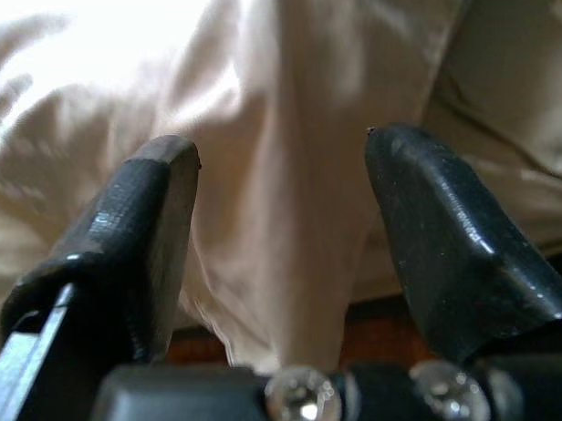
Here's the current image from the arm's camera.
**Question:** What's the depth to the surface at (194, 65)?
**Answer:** roughly 138 mm

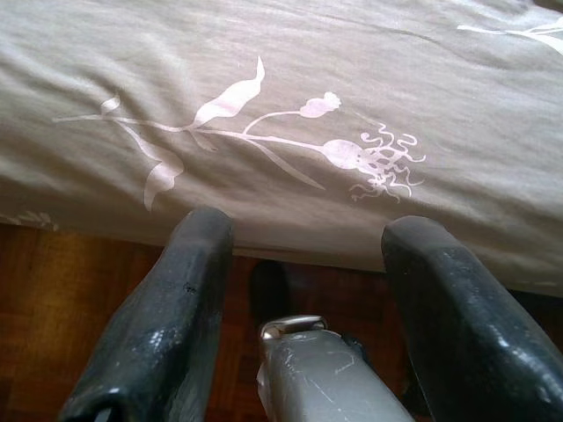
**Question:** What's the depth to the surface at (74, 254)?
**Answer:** roughly 667 mm

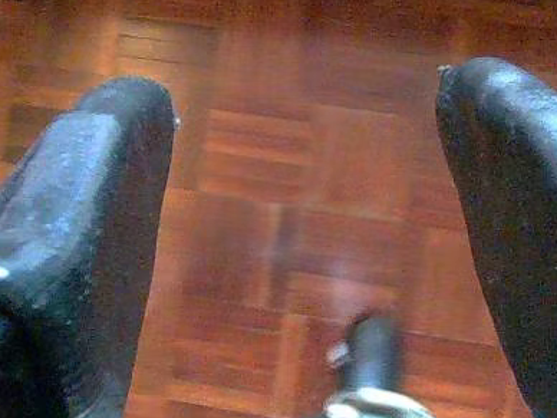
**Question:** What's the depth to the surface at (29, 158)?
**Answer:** roughly 67 mm

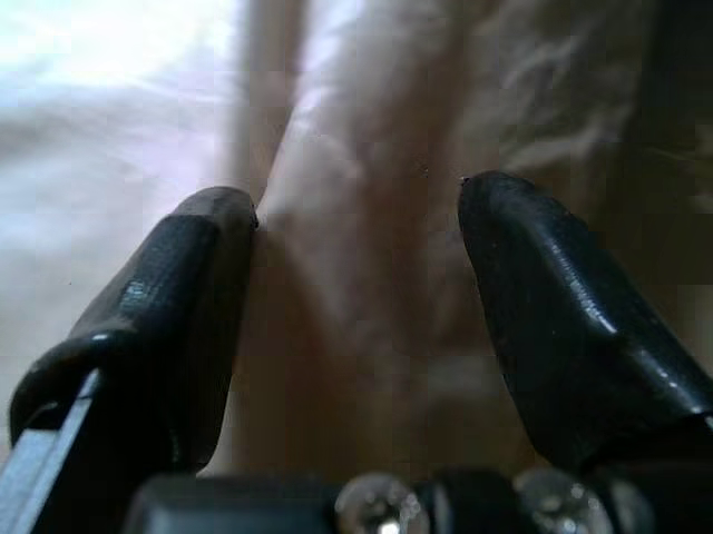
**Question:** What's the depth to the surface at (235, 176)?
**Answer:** roughly 110 mm

